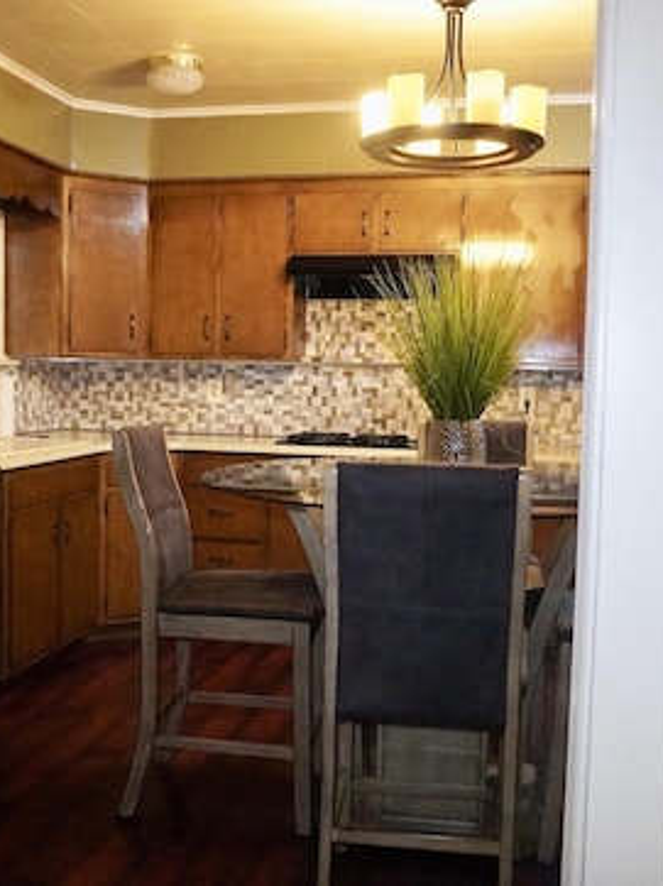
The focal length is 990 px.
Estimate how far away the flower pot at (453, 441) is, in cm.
247.5
